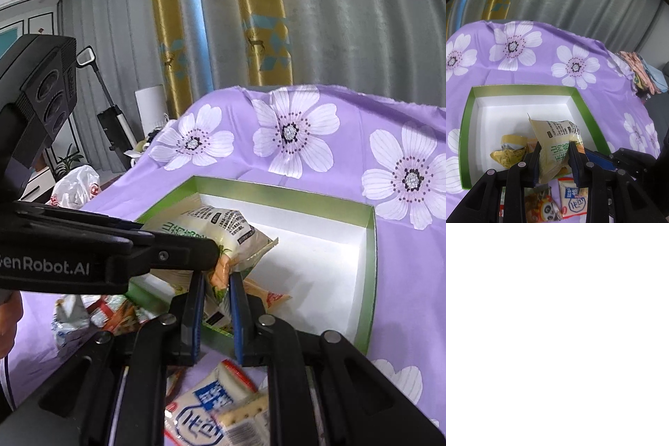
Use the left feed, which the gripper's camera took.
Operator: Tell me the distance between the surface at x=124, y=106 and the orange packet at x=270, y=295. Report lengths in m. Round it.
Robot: 1.63 meters.
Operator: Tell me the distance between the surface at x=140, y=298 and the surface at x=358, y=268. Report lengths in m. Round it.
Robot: 0.25 meters.
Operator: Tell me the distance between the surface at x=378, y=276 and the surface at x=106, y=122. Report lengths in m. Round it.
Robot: 1.45 meters.
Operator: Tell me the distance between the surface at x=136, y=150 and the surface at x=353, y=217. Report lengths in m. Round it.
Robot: 0.71 meters.
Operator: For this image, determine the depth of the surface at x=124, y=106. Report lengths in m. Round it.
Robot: 1.29 meters.
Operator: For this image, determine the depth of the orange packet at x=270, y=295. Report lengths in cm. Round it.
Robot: 20 centimeters.
